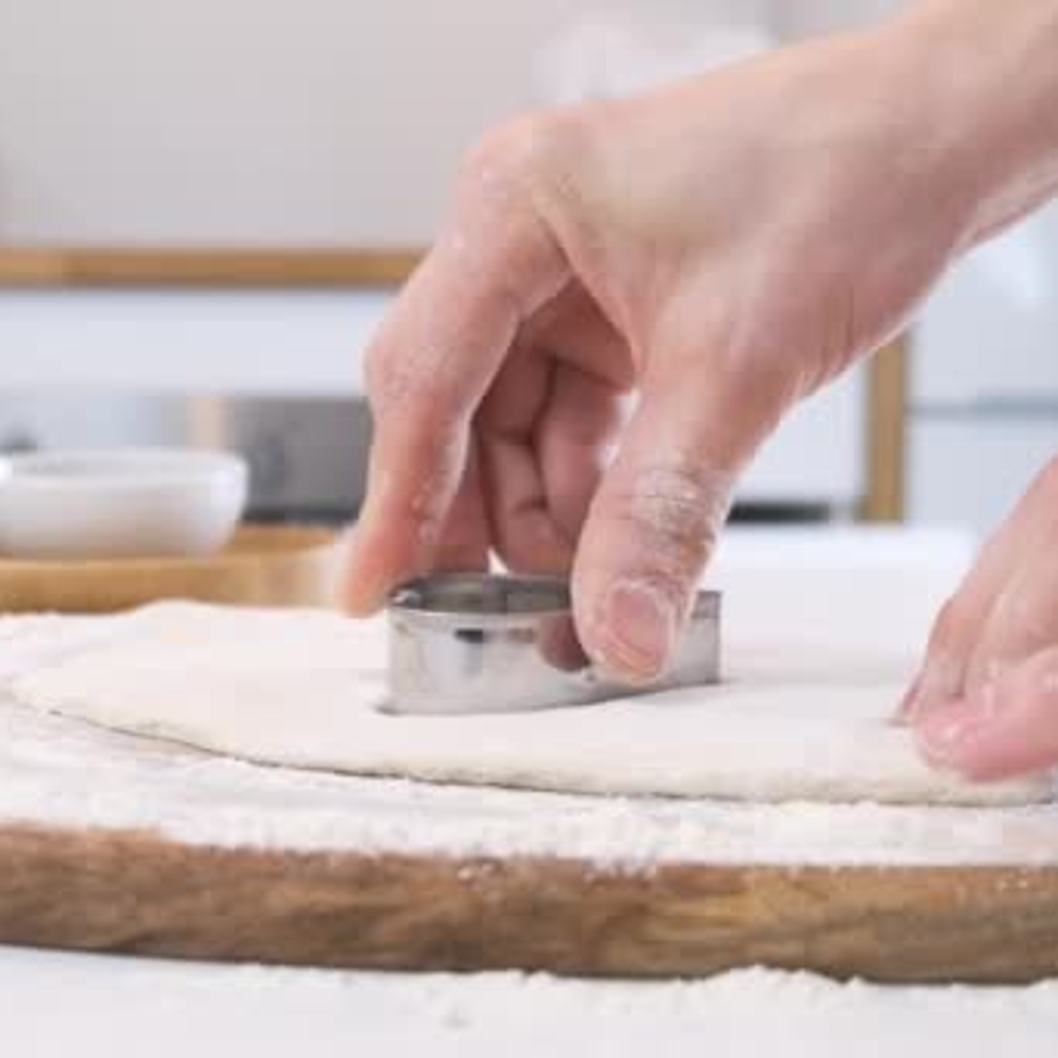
Check the length of the metal cookie cutter located at (518, 648). Report lengths in mm. Digits only. 69
For this image, determine the depth of the small white bowl. Report lengths in mm. Digits only. 753
